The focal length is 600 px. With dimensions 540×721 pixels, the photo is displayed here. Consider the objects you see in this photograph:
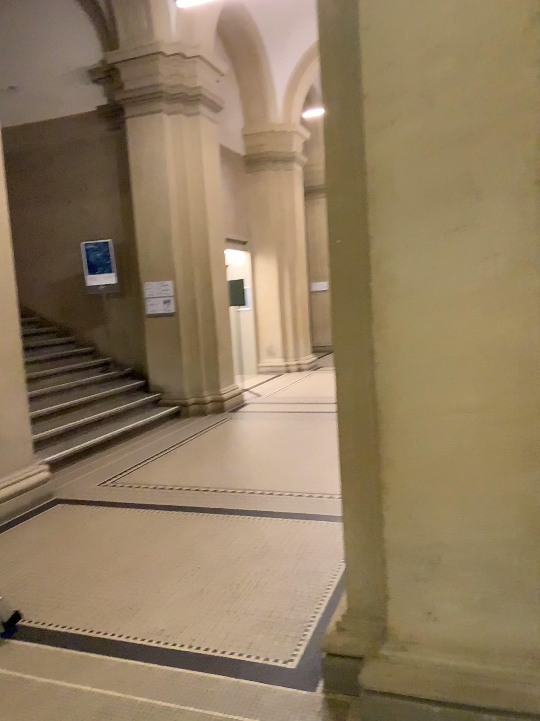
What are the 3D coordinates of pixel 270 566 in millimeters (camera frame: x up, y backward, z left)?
(-1166, -3363, 6)

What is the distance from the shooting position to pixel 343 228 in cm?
219

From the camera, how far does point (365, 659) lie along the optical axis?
7.28 ft

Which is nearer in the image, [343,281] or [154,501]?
[343,281]

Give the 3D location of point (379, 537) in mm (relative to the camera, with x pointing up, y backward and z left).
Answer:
(-675, -2254, -409)

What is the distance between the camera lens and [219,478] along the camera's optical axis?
4.95 metres

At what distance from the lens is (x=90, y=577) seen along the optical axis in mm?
3357

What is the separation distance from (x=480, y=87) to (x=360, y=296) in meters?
0.76

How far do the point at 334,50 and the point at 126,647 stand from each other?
2549 mm

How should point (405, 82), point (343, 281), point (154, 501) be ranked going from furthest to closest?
point (154, 501)
point (343, 281)
point (405, 82)

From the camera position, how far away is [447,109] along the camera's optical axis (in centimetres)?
183

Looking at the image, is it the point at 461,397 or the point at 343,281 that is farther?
the point at 343,281

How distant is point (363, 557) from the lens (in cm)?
228

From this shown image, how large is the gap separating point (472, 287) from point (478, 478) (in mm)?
616

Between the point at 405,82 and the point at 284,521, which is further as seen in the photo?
the point at 284,521

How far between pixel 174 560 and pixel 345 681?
4.95 ft

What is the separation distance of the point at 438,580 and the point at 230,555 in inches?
69.9

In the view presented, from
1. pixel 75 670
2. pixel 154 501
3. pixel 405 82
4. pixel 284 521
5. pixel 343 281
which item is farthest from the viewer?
pixel 154 501

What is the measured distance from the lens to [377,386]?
2.06 m

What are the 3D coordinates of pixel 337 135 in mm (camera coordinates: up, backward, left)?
(812, -2180, -242)

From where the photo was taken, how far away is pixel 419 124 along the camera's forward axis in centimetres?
187

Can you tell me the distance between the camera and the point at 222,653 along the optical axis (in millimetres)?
2562

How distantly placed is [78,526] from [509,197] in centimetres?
352
